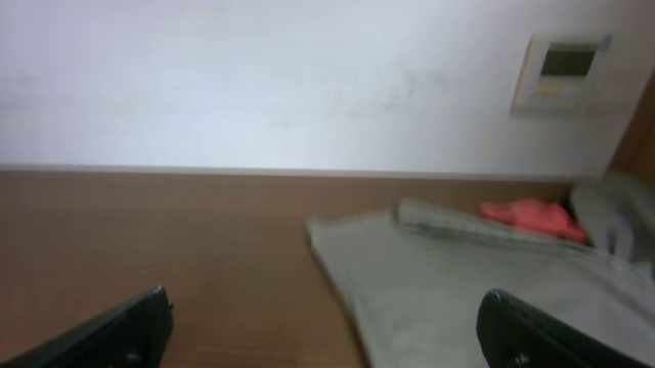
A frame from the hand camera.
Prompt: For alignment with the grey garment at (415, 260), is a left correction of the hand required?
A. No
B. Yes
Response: A. No

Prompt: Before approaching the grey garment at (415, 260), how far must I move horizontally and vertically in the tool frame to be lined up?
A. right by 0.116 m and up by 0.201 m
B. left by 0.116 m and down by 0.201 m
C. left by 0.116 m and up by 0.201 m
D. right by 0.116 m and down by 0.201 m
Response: D. right by 0.116 m and down by 0.201 m

